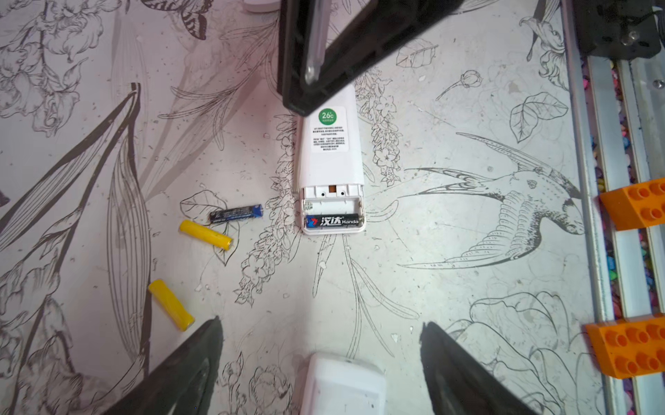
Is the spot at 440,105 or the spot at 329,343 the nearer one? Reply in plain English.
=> Of the spot at 440,105 and the spot at 329,343, the camera is closer to the spot at 329,343.
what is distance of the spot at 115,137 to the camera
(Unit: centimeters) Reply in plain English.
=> The spot at 115,137 has a depth from the camera of 21.8 centimeters.
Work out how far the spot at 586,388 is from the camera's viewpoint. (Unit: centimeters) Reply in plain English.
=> The distance between the lens and the spot at 586,388 is 17.3 centimeters.
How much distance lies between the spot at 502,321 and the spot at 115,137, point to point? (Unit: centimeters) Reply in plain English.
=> The spot at 502,321 and the spot at 115,137 are 36.5 centimeters apart.
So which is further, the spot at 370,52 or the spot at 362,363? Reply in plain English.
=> Looking at the spot at 370,52 and the spot at 362,363, the one further back is the spot at 362,363.
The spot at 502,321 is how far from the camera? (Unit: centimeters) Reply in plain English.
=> The camera sees the spot at 502,321 at a depth of 18.3 centimeters.
